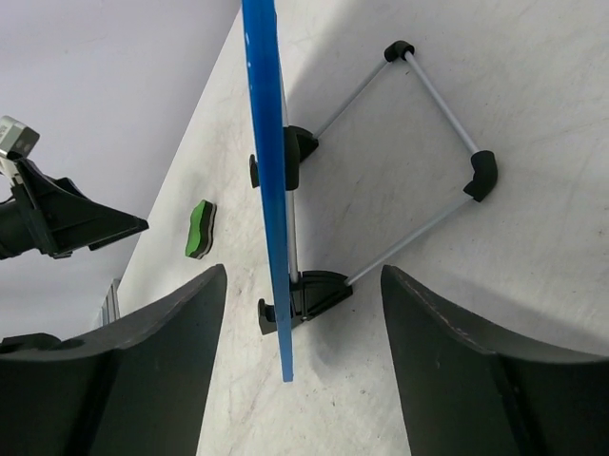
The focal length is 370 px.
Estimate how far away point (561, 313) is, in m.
0.143
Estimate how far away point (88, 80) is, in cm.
70.0
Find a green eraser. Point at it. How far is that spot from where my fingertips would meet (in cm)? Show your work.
Where the fingertips would meet: at (302, 276), depth ~ 14.9 cm
Green eraser: at (200, 242), depth ~ 43.6 cm
Forward = object depth - fingertip depth = 43.6 - 14.9 = 28.7 cm
Right of the fingertips ~ -12.2 cm
Down from the fingertips ~ -0.6 cm
Distance = sqrt(forward**2 + right**2 + down**2) = sqrt(28.7**2 + (-12.2)**2 + (-0.6)**2) = 31.2 cm
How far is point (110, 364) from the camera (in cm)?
6.3
